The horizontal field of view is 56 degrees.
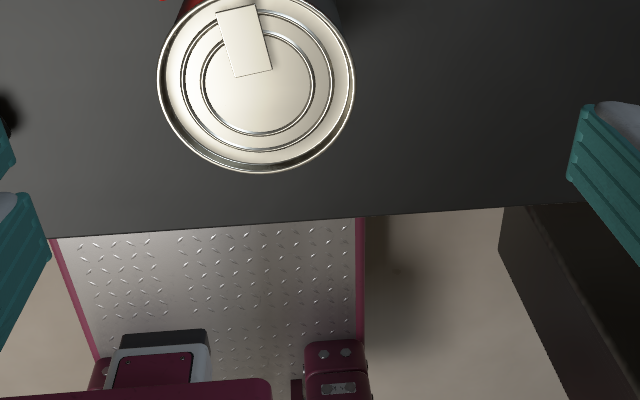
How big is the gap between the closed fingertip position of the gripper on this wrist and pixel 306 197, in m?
0.220

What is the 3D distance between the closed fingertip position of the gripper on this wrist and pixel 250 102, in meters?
0.096

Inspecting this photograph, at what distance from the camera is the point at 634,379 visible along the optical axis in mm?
520

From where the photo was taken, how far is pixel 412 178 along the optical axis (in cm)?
34.9

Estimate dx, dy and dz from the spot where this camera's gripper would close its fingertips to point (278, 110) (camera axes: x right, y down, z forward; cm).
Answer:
(-1.1, -2.4, 9.2)

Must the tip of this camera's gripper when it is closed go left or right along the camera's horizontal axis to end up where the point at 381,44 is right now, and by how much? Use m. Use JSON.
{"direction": "right", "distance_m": 0.035}

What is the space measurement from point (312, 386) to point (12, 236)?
102.7 centimetres

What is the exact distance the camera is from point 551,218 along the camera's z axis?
0.709m

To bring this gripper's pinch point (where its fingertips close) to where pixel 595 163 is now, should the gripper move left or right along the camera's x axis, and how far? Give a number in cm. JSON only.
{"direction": "right", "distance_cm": 6.1}

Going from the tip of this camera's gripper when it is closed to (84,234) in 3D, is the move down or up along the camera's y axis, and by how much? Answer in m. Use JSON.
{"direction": "down", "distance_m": 0.030}

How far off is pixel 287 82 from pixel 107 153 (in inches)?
5.96

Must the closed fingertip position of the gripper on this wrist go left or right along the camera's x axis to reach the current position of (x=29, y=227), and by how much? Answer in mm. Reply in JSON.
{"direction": "left", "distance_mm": 60}

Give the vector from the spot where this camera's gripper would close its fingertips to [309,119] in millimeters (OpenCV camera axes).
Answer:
(0, -21, 95)

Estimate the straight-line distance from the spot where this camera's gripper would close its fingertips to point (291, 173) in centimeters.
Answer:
21.0

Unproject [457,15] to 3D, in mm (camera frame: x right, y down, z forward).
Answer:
(68, -91, 296)

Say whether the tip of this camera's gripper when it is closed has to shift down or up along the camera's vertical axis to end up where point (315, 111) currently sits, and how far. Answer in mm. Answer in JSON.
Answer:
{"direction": "up", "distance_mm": 24}

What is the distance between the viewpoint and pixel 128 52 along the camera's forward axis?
296 mm

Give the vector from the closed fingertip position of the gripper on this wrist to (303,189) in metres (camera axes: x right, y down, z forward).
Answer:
(-0.005, 0.003, 0.217)

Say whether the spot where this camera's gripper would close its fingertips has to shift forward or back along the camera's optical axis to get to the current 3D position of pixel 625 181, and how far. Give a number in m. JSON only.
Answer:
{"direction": "back", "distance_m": 0.018}

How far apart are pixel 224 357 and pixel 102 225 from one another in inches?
35.07
